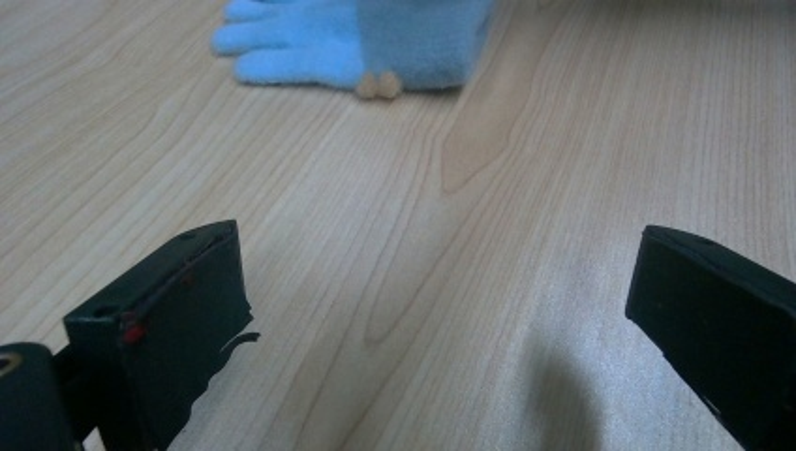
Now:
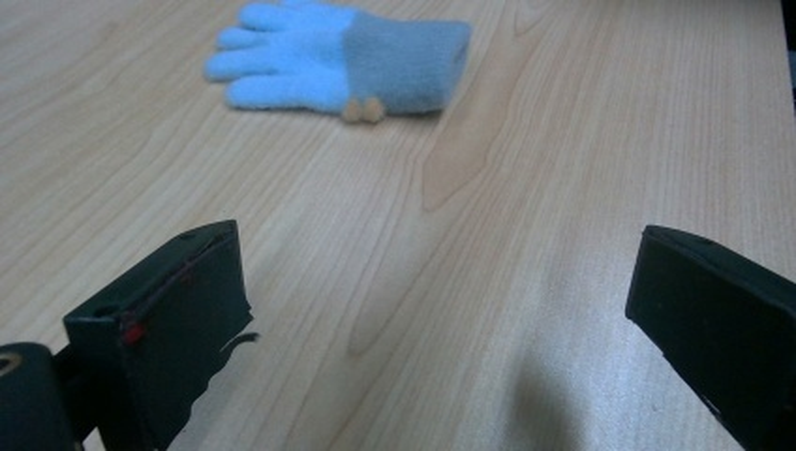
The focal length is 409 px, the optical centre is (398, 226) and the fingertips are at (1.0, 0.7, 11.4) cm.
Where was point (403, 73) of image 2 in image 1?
[422, 47]
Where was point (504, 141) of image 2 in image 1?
[527, 120]
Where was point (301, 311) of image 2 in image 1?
[314, 296]
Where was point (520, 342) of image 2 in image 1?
[547, 332]
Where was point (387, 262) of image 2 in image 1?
[405, 245]
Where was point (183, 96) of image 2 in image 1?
[189, 70]
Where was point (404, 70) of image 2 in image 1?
[423, 43]
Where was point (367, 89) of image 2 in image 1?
[383, 63]
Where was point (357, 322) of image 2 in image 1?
[374, 308]
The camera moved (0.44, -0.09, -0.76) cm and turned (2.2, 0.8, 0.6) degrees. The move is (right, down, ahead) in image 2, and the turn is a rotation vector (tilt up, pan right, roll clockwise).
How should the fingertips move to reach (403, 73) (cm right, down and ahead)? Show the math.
Match in image 1: (422, 47)
Lens distortion: small
With the camera's turn undone = (422, 47) rotated by (-2.2, -0.8, -0.6) degrees = (414, 65)
Parallax in x = 414 - 403 = 11 px
Pixels from centre = 414 - 398 = 16 px
Depth = (focal length * move right - pixels from centre * move ahead) / parallax = (409 * 0.44 - 16 * (-0.76)) / 11 = (179.96 - (-12.16)) / 11 = 192.12 / 11 = 17.5 cm
Right of the camera = (x - centre x) * depth / focal length = (403 - 398) * 17.5 / 409 = 0.2 cm
Down from the camera = (y - centre y) * depth / focal length = (73 - 226) * 17.5 / 409 = -6.5 cm
Offset = (right, down, depth) - fingertips = (0.2, -6.5, 17.5) - (1.0, 0.7, 11.4) = (-0.8, -7.2, 6.1) cm
Would the fingertips close on that exact spot? no
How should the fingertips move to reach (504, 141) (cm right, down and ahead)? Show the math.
Match in image 1: (527, 120)
Lens distortion: small
With the camera's turn undone = (527, 120) rotated by (-2.2, -0.8, -0.6) degrees = (519, 136)
Parallax in x = 519 - 504 = 15 px
Pixels from centre = 519 - 398 = 121 px
Depth = (focal length * move right - pixels from centre * move ahead) / parallax = (409 * 0.44 - 121 * (-0.76)) / 15 = (179.96 - (-91.96)) / 15 = 271.92 / 15 = 18.1 cm
Right of the camera = (x - centre x) * depth / focal length = (504 - 398) * 18.1 / 409 = 4.7 cm
Down from the camera = (y - centre y) * depth / focal length = (141 - 226) * 18.1 / 409 = -3.8 cm
Offset = (right, down, depth) - fingertips = (4.7, -3.8, 18.1) - (1.0, 0.7, 11.4) = (3.7, -4.5, 6.7) cm
Would the fingertips close on that exact spot? no
